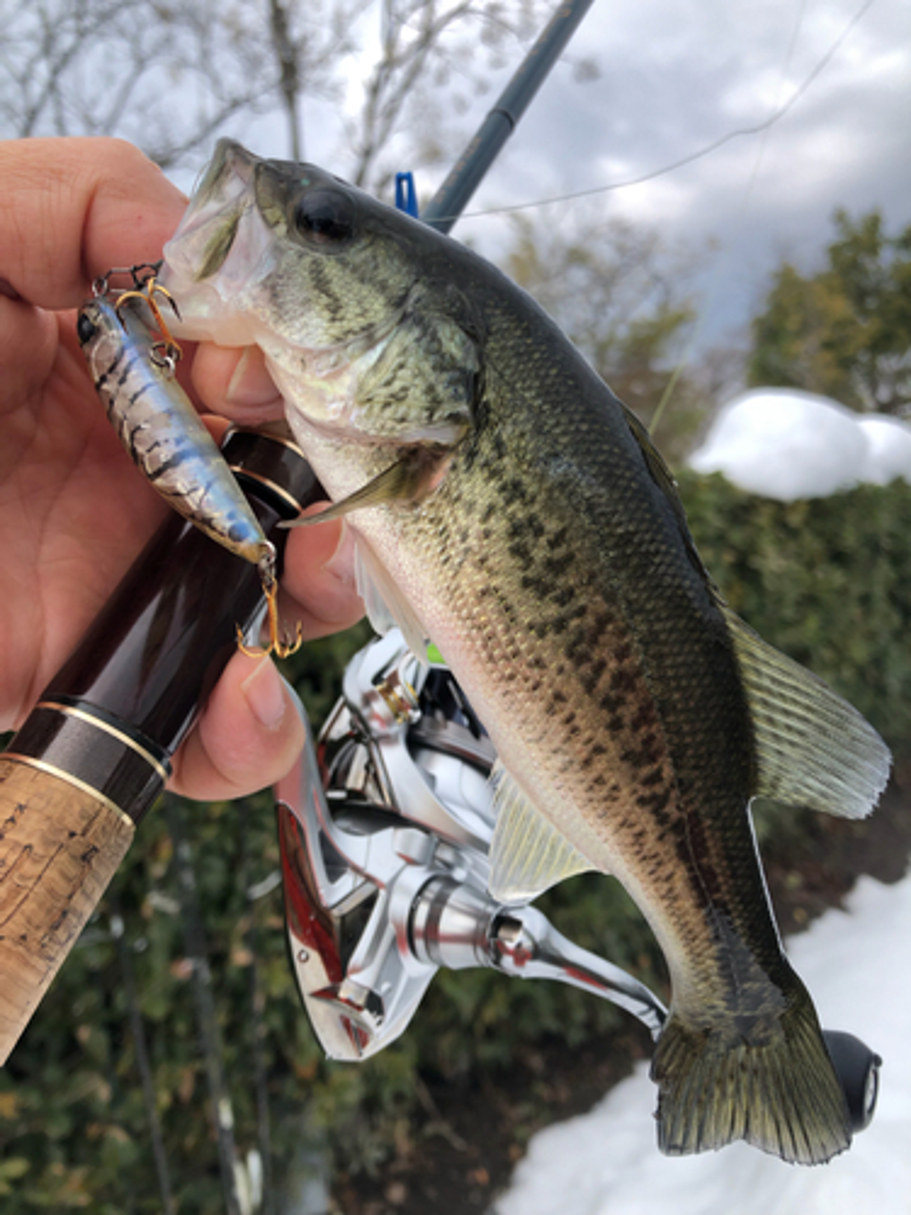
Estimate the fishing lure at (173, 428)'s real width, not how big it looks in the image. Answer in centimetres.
1.1 cm
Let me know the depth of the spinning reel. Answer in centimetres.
19.1 cm
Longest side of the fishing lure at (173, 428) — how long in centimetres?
5.9 cm
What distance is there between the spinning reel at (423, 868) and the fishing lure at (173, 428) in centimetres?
10.3 cm
